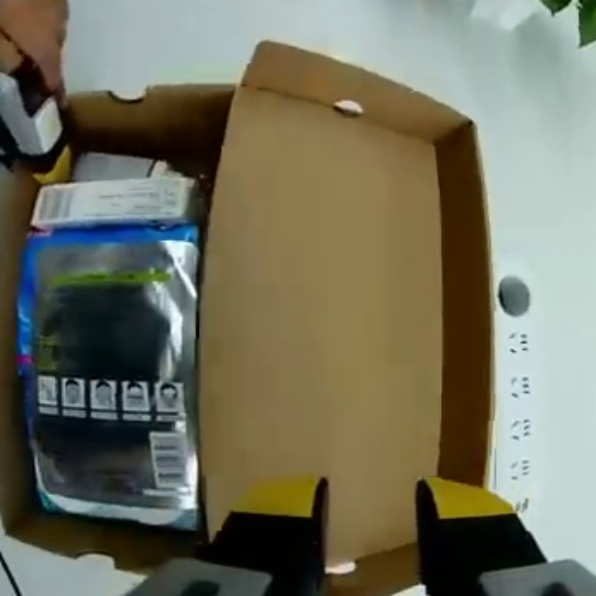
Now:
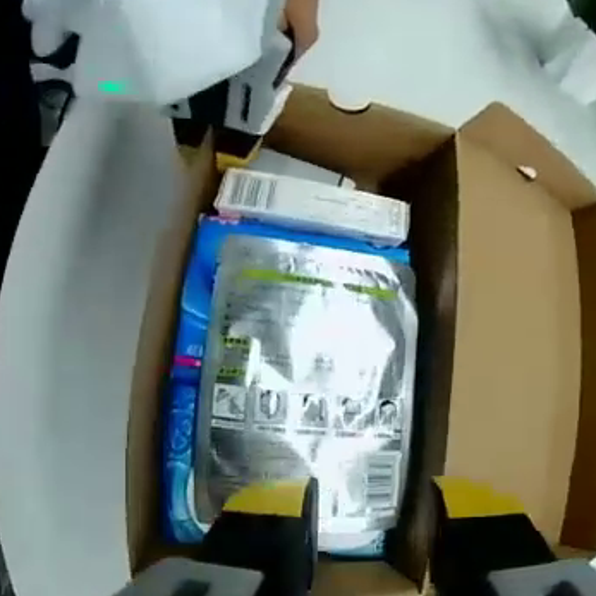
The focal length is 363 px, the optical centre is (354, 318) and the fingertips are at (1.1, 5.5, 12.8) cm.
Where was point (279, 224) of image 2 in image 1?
[80, 227]
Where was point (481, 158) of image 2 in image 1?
[275, 107]
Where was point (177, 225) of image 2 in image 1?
[6, 248]
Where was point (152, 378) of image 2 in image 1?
[2, 375]
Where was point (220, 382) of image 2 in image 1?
[40, 374]
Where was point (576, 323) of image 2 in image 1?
[436, 270]
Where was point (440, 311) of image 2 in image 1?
[203, 286]
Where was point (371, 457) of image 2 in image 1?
[156, 440]
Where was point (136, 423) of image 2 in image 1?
out of view
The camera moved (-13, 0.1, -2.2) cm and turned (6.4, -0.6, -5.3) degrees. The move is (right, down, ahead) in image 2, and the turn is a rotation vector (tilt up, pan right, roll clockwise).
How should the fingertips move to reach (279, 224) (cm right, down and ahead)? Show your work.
Match in image 1: (80, 227)
Lens distortion: too large to triangulate
Depth ≈ 21.2 cm
Right of the camera ≈ -4.6 cm
Down from the camera ≈ -5.7 cm
Offset = (right, down, depth) - fingertips = (-4.6, -5.7, 21.2) - (1.1, 5.5, 12.8) = (-5.7, -11.2, 8.4) cm
Would closing now pinch that exact spot? no
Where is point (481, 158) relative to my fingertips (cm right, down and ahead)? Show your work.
Match in image 1: (275, 107)
Lens distortion: too large to triangulate
Depth ≈ 23.1 cm
Right of the camera ≈ 9.1 cm
Down from the camera ≈ -11.5 cm
Offset = (right, down, depth) - fingertips = (9.1, -11.5, 23.1) - (1.1, 5.5, 12.8) = (8.0, -17.0, 10.3) cm
Would closing now pinch that exact spot? no
